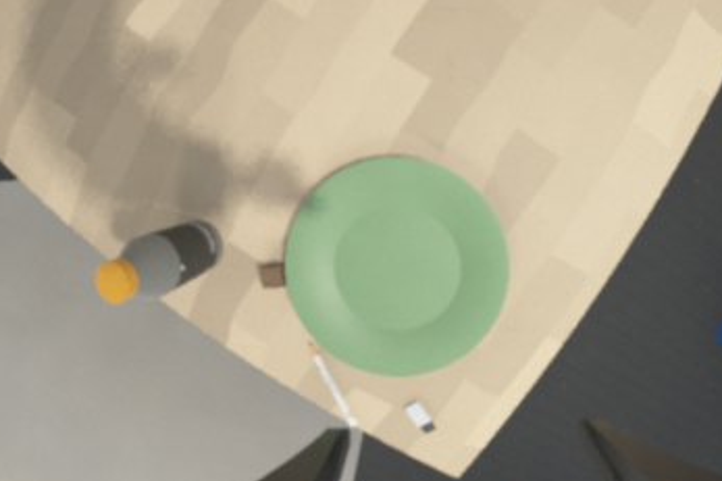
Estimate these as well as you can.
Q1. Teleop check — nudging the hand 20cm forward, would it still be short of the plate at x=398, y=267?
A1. Yes.

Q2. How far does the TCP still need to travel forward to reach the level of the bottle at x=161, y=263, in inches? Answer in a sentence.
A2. The approach depth from the fingertips to the bottle at x=161, y=263 is about 7.6in.

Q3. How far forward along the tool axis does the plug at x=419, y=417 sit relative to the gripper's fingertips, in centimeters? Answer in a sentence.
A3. For the fingertips to be even with the plug at x=419, y=417, the arm must advance 30.9cm.

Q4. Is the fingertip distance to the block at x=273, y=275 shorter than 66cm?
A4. Yes.

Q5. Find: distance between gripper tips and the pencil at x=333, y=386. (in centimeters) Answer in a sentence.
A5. The pencil at x=333, y=386 sits 34.7cm from the gripper's fingertips.

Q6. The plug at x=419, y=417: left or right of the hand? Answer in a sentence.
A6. In the photo, the plug at x=419, y=417 is found to the left of the gripper.

